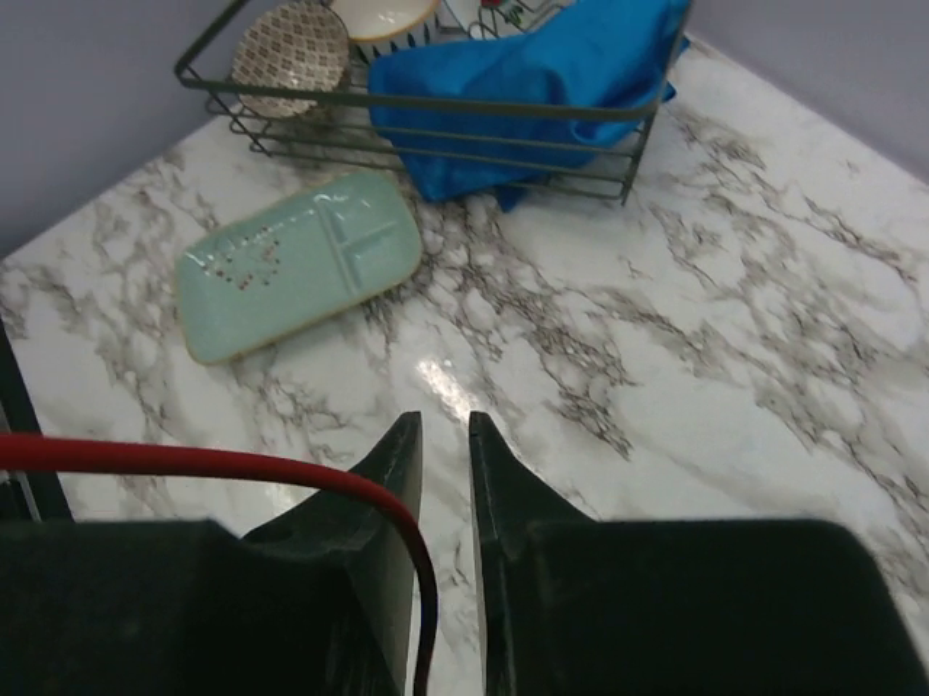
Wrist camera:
Query: If the gripper moves 30in in the direction it points, is it still short of the blue cloth at (552, 73), or not? Answer yes or no.
Result: no
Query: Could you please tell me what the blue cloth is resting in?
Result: A dark wire rack
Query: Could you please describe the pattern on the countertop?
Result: White marble with grey-brown veins
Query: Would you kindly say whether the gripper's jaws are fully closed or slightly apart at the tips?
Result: Slightly apart
Query: For alignment with the blue cloth at (552, 73), is a rightward move of the end effector required? Answer yes or no.
Result: yes
